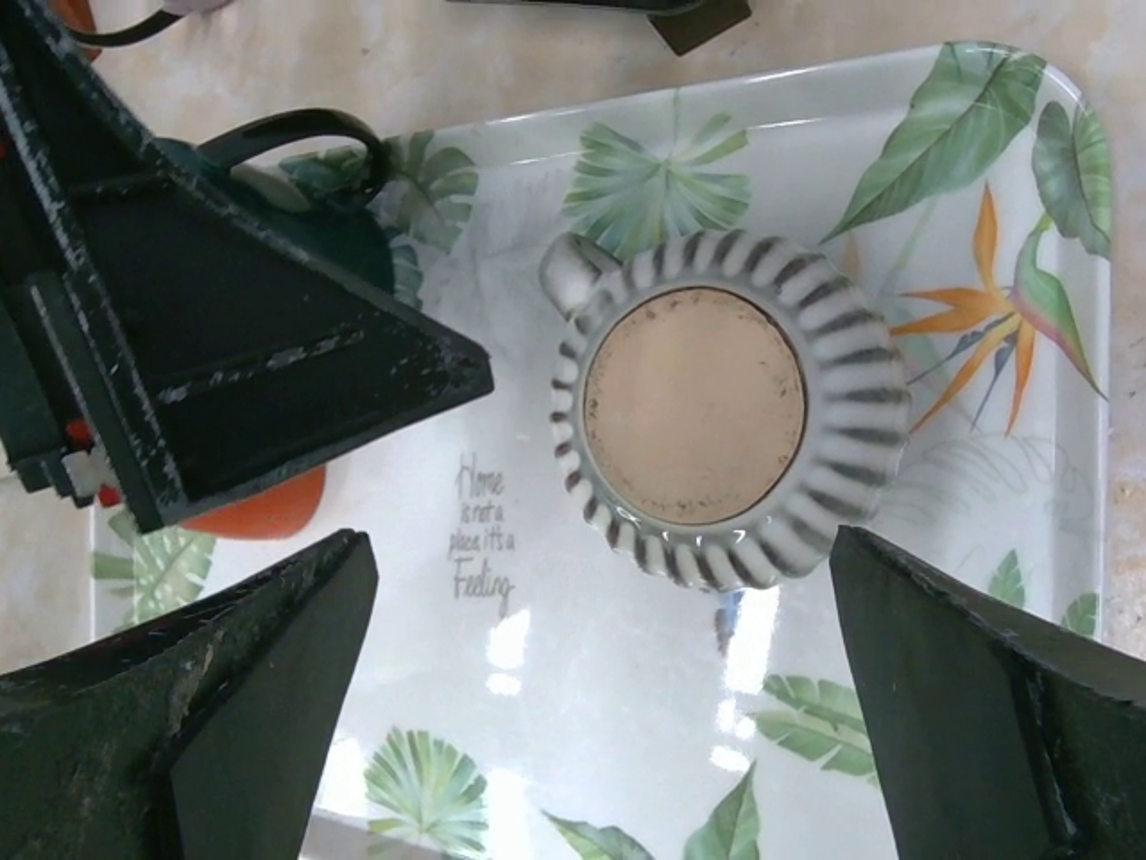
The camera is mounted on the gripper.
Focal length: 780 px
- What's the distance between the leaf-print tray at (597, 712) and the mug at (729, 380) (centimeters)? A rough figure will do. Number only.
= 16
- The mug at (729, 380) width (centimeters)? A rough figure will do. Number only.
= 9
- Of the mug at (729, 380) and the leaf-print tray, which lies nearer to the camera?
= mug
